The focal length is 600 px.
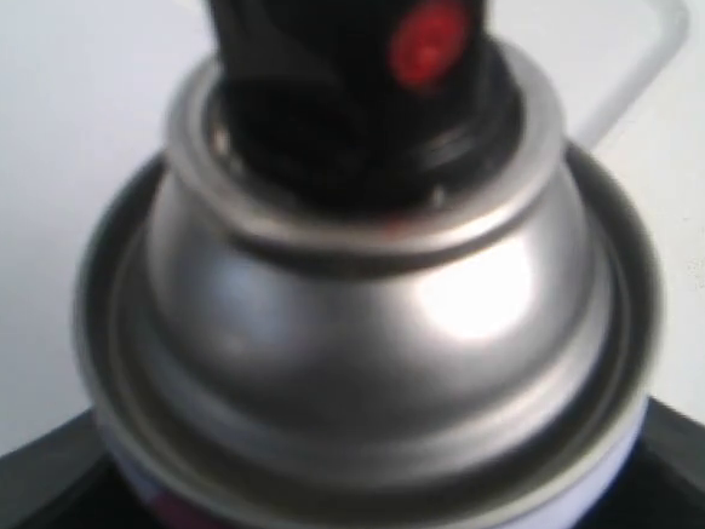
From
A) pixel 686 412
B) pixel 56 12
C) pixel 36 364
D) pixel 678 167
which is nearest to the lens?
pixel 36 364

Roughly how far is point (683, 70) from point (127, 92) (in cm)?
31.7

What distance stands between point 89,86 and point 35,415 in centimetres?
13.8

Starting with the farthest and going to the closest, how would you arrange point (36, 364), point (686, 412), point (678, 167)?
1. point (678, 167)
2. point (686, 412)
3. point (36, 364)

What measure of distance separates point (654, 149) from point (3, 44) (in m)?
0.333

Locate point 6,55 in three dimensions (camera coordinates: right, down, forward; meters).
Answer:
(-0.147, -0.089, 0.256)

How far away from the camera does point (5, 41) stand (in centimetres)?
25.7

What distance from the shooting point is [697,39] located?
14.44 inches

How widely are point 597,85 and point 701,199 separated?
8.8 cm

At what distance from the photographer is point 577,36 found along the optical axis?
34.1cm

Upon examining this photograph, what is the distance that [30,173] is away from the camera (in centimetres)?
24.9

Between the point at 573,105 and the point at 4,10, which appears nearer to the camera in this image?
the point at 4,10

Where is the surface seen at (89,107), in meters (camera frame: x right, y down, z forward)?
(-0.114, -0.068, 0.260)

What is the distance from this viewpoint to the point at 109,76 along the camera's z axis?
26.5 centimetres

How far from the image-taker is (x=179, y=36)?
10.93 inches

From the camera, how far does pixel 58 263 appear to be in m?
0.244

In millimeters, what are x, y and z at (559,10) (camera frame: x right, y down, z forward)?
(120, -148, 341)

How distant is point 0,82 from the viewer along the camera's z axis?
0.253 m

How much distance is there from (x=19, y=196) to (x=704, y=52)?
38.7cm

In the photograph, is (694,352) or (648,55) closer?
(694,352)

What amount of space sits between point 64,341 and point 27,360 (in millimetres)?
14

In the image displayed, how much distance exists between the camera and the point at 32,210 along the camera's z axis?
0.246m
